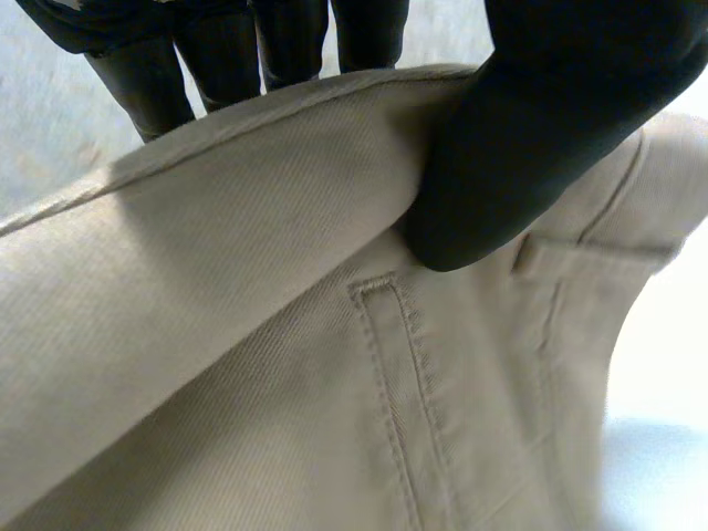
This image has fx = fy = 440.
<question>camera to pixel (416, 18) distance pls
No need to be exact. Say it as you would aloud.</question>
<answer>twenty-three inches</answer>
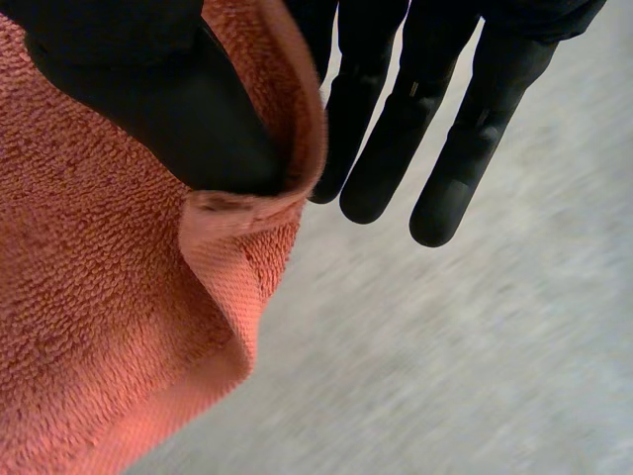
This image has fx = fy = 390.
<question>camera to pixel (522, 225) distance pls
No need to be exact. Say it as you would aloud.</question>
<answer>twenty-eight inches</answer>
